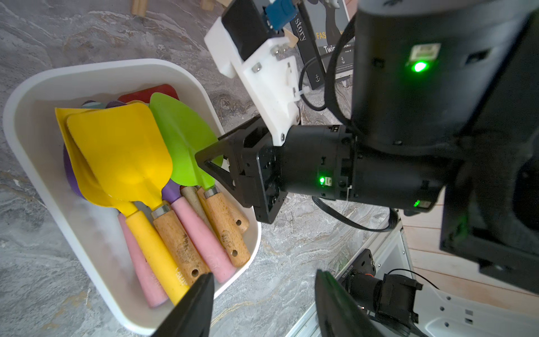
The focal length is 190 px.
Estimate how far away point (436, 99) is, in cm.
7.4
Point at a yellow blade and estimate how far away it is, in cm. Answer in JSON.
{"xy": [116, 136], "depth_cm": 17.0}
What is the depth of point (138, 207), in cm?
20.3
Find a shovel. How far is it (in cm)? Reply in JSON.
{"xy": [188, 135], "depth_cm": 19.3}
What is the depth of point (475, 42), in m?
0.061
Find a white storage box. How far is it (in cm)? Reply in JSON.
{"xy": [62, 87], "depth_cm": 15.6}
